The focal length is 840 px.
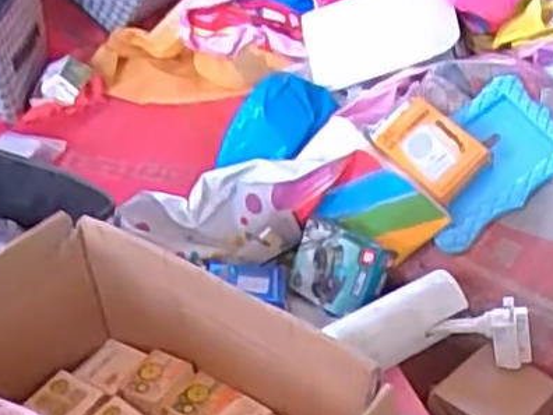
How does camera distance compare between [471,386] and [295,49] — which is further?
[295,49]

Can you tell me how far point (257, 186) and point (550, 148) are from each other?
39.0cm

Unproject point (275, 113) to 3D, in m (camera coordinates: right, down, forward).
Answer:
(0.006, -0.129, 1.210)

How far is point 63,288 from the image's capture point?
2.750 ft

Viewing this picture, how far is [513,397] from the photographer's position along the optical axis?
0.914 m

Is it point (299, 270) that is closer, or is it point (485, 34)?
point (299, 270)

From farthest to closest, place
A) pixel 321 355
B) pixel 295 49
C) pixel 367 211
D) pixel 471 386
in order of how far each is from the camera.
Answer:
1. pixel 295 49
2. pixel 367 211
3. pixel 471 386
4. pixel 321 355

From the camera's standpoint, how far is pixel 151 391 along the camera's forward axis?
0.808 metres

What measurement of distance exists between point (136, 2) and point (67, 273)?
3.707 ft

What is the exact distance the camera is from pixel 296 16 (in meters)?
1.498

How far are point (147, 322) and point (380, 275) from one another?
0.315m

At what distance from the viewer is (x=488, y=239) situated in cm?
101.9

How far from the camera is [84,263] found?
2.663 ft

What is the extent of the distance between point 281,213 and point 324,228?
0.255 ft

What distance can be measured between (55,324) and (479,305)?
463mm

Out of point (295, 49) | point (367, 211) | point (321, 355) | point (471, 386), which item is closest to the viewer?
point (321, 355)

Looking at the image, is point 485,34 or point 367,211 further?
point 485,34

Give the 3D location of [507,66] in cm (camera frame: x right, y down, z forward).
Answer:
(32.8, -20.0, 116.2)

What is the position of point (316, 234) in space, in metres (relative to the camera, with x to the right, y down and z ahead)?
(0.055, 0.035, 1.092)

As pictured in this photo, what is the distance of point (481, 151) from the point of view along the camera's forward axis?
41.47 inches

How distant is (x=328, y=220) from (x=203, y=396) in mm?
379

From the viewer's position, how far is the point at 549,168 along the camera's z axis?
3.284 feet

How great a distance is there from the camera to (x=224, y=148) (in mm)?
1200
